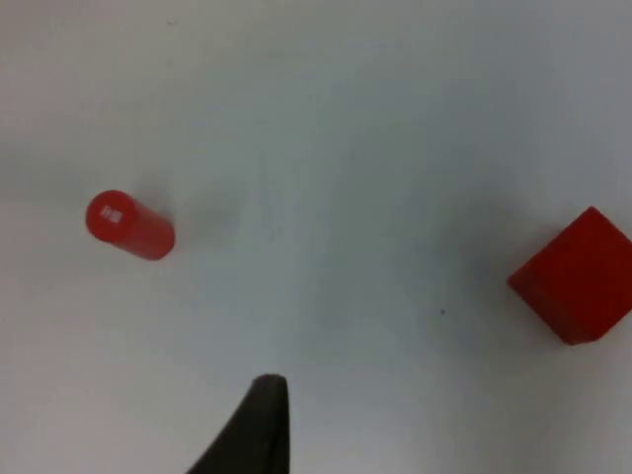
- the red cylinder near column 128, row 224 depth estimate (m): 0.327
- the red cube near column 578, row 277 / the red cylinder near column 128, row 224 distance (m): 0.234
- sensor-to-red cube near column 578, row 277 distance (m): 0.301
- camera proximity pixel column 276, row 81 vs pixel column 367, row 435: pixel column 367, row 435
